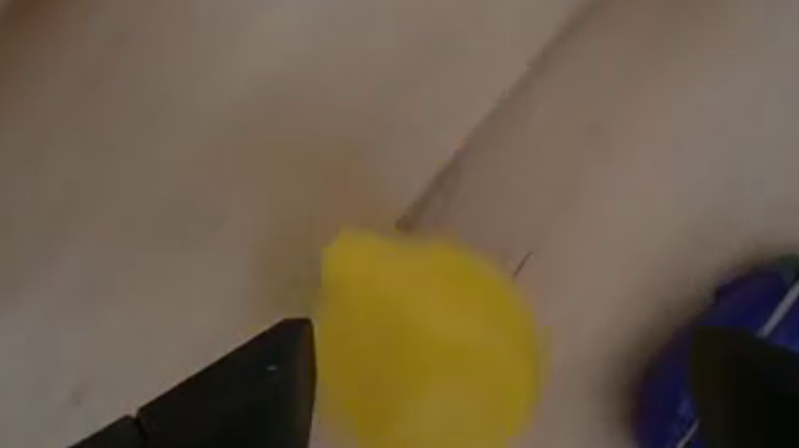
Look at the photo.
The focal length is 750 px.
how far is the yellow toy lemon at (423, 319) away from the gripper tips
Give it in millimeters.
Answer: The yellow toy lemon at (423, 319) is 41 mm away.
